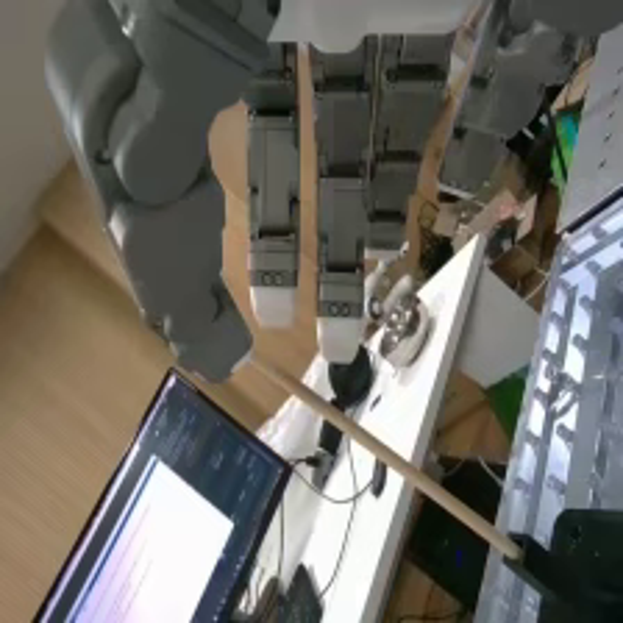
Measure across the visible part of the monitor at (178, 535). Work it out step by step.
Real size ≈ 32.6 cm
Edge pixels: (104, 495), (249, 573)
Size in the image = √((249 − 104)² + (573 − 495)²) = 165 px
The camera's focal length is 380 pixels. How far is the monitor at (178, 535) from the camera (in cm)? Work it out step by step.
Depth = focal length × real size ÷ size in the image = 380 × 32.6 ÷ 165 = 75.1 cm
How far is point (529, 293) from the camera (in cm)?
185.1
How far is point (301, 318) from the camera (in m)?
2.57
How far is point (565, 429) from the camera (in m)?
0.23
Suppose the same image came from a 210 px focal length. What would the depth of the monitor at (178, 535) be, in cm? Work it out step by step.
Depth = focal length × real size ÷ size in the image = 210 × 32.6 ÷ 165 = 41.5 cm
